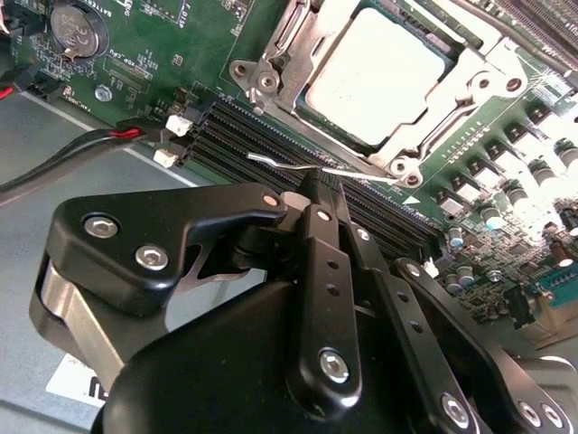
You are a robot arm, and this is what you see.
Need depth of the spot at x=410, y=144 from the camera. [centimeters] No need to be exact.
15cm.
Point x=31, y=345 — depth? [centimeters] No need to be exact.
11cm.
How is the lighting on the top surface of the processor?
The top surface of the processor is very brightly lit and appears nearly white.
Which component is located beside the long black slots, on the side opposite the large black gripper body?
The processor in its metal frame
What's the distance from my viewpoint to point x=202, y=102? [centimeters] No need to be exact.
15cm.
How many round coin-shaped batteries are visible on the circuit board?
There is one round coin-shaped battery visible on the circuit board.
